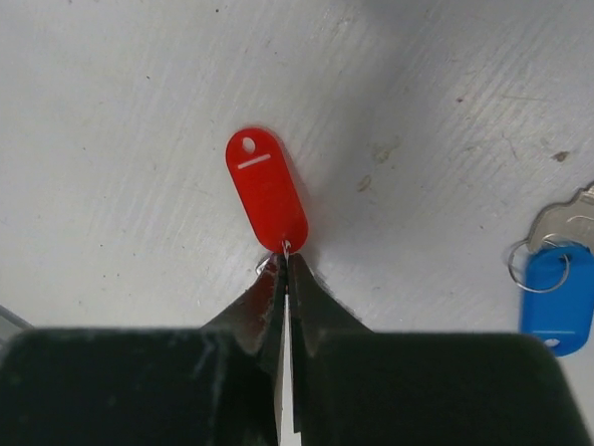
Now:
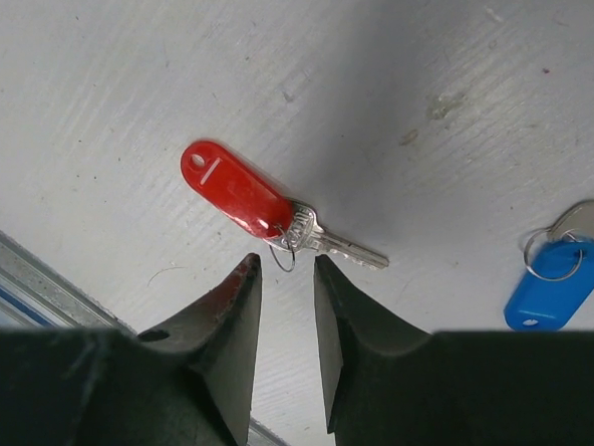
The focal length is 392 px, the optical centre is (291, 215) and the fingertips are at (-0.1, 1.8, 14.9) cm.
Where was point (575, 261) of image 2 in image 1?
[563, 267]
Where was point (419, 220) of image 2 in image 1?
[400, 257]
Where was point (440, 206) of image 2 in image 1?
[415, 239]
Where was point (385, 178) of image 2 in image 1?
[356, 224]
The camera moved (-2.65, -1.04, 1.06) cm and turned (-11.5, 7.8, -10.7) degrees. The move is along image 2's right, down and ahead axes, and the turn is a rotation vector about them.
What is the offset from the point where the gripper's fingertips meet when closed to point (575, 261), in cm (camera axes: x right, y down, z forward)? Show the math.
Match in image 1: (563, 267)
Lens distortion: small
With the camera's turn undone = (563, 267) rotated by (11.5, -7.8, 10.7) degrees = (481, 228)
Shift in x = 481 - 575 = -94 px
Pixels from centre = 481 - 291 = 190 px
Depth = (focal length * move right - pixels from centre * move ahead) / shift = (392 * (-2.65) - 190 * 1.06) / (-94) = (-1038.8 - 201.4) / (-94) = -1240.2 / (-94) = 13.2 cm
Right of the camera = (x - centre x) * depth / focal length = (575 - 291) * 13.2 / 392 = 9.6 cm
Down from the camera = (y - centre y) * depth / focal length = (261 - 215) * 13.2 / 392 = 1.5 cm
From the fingertips = (right, down, depth) - fingertips = (9.6, 1.5, 13.2) - (-0.1, 1.8, 14.9) = (9.7, -0.3, -1.7) cm
Between the fingers? no
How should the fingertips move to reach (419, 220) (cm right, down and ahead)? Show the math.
Match in image 1: (400, 257)
Lens distortion: small
With the camera's turn undone = (400, 257) rotated by (11.5, -7.8, 10.7) degrees = (342, 192)
Shift in x = 342 - 419 = -77 px
Pixels from centre = 342 - 291 = 51 px
Depth = (focal length * move right - pixels from centre * move ahead) / shift = (392 * (-2.65) - 51 * 1.06) / (-77) = (-1038.8 - 54.06) / (-77) = -1092.86 / (-77) = 14.2 cm
Right of the camera = (x - centre x) * depth / focal length = (419 - 291) * 14.2 / 392 = 4.6 cm
Down from the camera = (y - centre y) * depth / focal length = (220 - 215) * 14.2 / 392 = 0.2 cm
From the fingertips = (right, down, depth) - fingertips = (4.6, 0.2, 14.2) - (-0.1, 1.8, 14.9) = (4.7, -1.6, -0.7) cm
Between the fingers? maybe
